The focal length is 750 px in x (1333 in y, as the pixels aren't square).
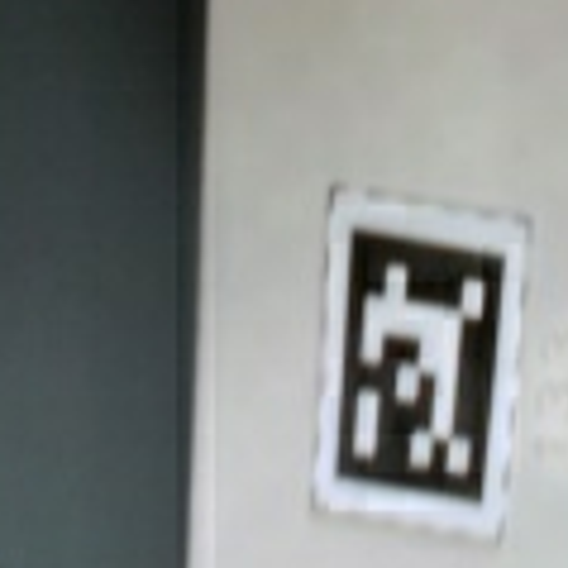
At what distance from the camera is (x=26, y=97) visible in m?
0.128

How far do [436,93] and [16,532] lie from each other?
0.303 feet

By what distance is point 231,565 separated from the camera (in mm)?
105

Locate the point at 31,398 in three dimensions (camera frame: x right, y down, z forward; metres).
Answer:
(-0.044, 0.011, 0.138)

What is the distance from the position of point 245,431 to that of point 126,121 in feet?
0.140

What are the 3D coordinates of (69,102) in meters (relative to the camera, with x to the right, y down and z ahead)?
(-0.036, -0.017, 0.128)

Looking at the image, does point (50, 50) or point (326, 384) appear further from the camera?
point (50, 50)

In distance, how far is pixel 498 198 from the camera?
93 mm

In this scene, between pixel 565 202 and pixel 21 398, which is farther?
pixel 21 398

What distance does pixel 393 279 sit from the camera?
9.6 centimetres

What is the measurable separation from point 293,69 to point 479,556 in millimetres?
45

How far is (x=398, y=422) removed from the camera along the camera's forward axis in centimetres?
9.9

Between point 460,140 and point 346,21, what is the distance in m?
0.017

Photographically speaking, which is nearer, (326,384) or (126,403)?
(326,384)

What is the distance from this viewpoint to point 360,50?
0.092 metres

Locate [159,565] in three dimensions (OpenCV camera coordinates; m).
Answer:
(-0.023, 0.029, 0.141)

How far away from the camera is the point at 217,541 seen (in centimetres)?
10.4

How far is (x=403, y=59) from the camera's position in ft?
0.300

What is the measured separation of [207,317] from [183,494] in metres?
0.044

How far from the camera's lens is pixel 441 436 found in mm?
99
